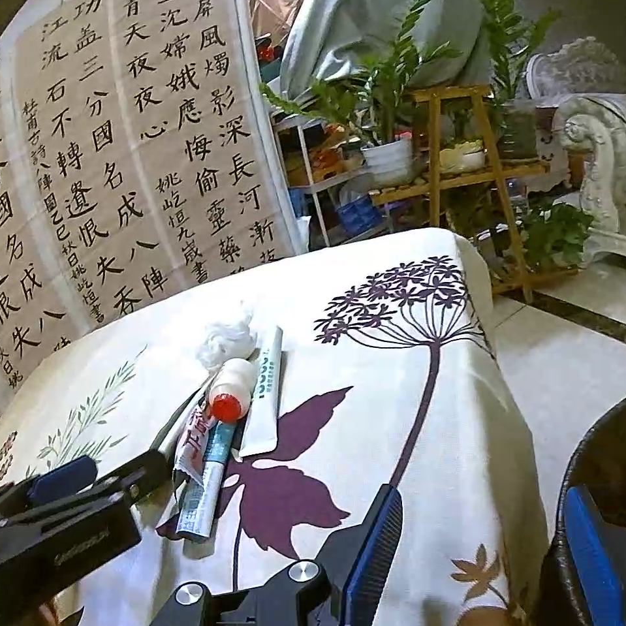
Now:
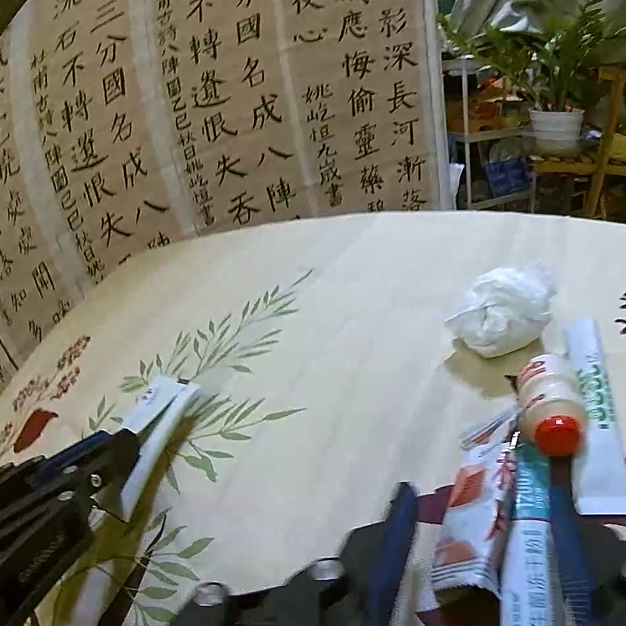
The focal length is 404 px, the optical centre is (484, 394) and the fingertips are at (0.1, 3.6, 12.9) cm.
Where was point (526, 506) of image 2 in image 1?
[206, 455]
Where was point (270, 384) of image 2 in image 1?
[116, 426]
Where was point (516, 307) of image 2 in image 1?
[223, 334]
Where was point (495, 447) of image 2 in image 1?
[189, 423]
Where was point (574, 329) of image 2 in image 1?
[266, 336]
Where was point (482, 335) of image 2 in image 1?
[208, 359]
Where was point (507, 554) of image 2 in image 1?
[190, 484]
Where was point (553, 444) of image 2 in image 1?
[222, 414]
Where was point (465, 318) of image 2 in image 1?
[200, 351]
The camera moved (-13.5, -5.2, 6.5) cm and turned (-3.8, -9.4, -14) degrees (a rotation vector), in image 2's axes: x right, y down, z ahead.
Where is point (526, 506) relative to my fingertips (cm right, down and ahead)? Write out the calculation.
Same point in image 1: (206, 455)
Lens distortion: too large to triangulate
Depth by eye ≈ 13.7 cm
Right of the camera = (x - centre x) * depth / focal length = (526 - 484) * 13.7 / 404 = 1.4 cm
Down from the camera = (y - centre y) * depth / focal length = (506 - 394) * 13.7 / 404 = 3.8 cm
From the fingertips = (right, down, depth) - fingertips = (1.4, 3.8, 13.7) - (0.1, 3.6, 12.9) = (1.3, 0.2, 0.8) cm
Between the fingers? maybe
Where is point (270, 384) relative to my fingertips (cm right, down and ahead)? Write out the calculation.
Same point in image 1: (116, 426)
Lens distortion: too large to triangulate
Depth by eye ≈ 19.8 cm
Right of the camera ≈ -11.7 cm
Down from the camera ≈ -0.6 cm
From the fingertips = (right, down, depth) - fingertips = (-11.7, -0.6, 19.8) - (0.1, 3.6, 12.9) = (-11.8, -4.2, 6.9) cm
Between the fingers? no
